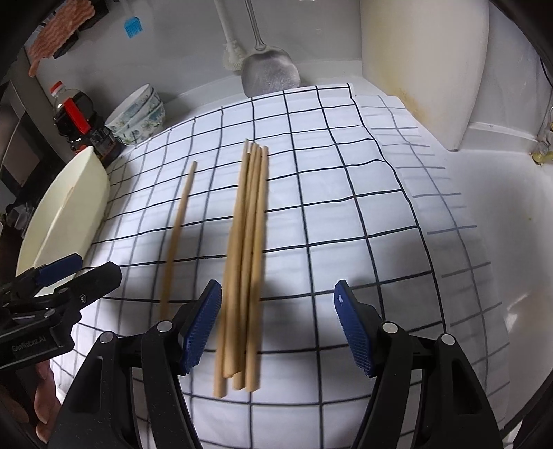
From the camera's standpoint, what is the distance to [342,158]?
7.86 inches

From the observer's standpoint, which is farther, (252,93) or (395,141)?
(252,93)

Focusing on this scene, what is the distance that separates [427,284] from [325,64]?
1.373 ft

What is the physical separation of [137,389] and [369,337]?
193 mm

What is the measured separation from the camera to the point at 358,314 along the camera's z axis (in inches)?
3.28

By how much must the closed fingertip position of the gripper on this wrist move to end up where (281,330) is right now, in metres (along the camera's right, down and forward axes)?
(0.001, 0.028, 0.006)

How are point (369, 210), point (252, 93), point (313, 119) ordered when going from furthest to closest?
1. point (252, 93)
2. point (313, 119)
3. point (369, 210)

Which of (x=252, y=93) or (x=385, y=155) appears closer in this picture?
(x=385, y=155)

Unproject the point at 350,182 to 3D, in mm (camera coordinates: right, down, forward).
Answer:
(66, -48, 182)

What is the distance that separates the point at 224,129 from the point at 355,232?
22.4cm

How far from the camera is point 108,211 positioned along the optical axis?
24.9 centimetres

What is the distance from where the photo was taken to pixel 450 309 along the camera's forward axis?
111 millimetres

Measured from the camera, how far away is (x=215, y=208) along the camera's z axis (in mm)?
201

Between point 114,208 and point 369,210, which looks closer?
point 369,210

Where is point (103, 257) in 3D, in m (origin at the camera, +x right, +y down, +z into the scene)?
(-0.223, 0.029, 0.204)

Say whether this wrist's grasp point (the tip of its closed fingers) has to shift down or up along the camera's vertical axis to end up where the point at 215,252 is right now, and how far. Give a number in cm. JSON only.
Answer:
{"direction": "up", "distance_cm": 2.2}

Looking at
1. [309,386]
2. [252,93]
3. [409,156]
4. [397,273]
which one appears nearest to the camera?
[309,386]

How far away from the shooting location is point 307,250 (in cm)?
16.1

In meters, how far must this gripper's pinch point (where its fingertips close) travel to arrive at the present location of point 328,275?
0.041

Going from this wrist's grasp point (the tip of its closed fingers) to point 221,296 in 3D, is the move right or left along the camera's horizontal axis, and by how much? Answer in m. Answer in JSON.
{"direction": "left", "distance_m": 0.033}

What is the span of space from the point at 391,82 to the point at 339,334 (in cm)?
36.5

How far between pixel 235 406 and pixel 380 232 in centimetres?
16.8

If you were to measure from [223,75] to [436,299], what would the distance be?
471 millimetres

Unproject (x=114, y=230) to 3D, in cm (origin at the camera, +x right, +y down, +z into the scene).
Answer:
(-21.8, -0.6, 22.3)

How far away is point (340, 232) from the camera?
0.162 metres

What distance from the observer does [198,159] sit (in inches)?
9.86

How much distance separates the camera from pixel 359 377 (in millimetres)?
107
